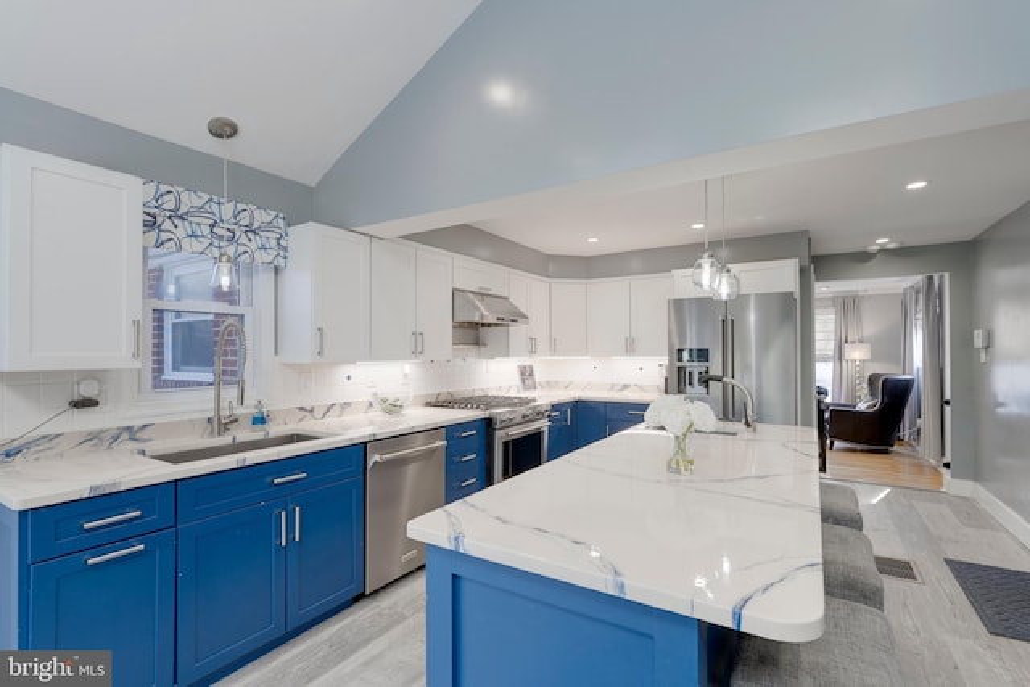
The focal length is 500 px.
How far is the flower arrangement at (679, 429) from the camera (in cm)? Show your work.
Endpoints: (681, 395), (681, 473)
Physical size ≈ 29.4 cm
Size in pixels = 473 − 395 = 78 px
Depth = focal length × physical size / size in pixels = 500 × 29.4 / 78 = 188.5 cm
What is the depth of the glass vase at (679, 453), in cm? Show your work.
Endpoints: (678, 434), (682, 474)
Physical size ≈ 15.2 cm
Size in pixels = √((682 − 678)² + (474 − 434)²) = 40 px
Depth = focal length × physical size / size in pixels = 500 × 15.2 / 40 = 190.0 cm
